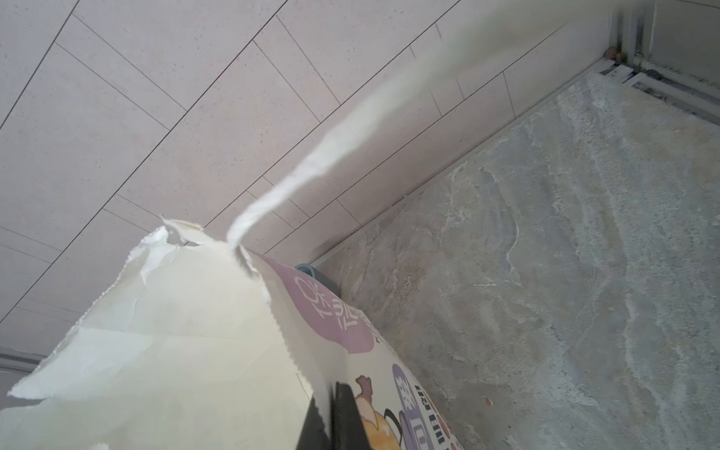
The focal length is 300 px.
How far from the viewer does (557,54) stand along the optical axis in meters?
0.467

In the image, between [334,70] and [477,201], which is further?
[477,201]

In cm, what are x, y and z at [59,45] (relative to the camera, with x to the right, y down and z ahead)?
(-32.4, -18.2, 29.5)

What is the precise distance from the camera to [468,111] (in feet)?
1.614

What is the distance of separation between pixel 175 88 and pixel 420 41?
1.044 feet

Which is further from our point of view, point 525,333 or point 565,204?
point 565,204

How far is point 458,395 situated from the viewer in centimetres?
35.0

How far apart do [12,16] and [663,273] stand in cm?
68.5

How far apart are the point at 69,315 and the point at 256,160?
509mm

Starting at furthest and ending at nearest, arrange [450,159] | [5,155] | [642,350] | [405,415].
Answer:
1. [450,159]
2. [5,155]
3. [642,350]
4. [405,415]

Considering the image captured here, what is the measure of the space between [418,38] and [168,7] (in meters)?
0.295

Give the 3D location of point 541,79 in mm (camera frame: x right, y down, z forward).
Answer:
(273, -207, 488)

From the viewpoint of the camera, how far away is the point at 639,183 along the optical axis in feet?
1.198

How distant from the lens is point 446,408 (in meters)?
0.349

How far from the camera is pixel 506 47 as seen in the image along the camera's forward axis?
1.445 feet

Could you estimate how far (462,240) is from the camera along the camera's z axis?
44.4 cm

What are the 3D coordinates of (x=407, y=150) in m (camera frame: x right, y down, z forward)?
(0.075, -0.115, 0.510)

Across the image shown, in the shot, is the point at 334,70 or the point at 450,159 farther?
the point at 450,159

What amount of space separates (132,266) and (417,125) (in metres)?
0.436

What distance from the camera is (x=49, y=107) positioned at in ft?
1.064

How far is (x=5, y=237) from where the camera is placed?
1.331 ft

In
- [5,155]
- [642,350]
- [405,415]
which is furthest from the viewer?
[5,155]

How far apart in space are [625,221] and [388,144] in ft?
1.002
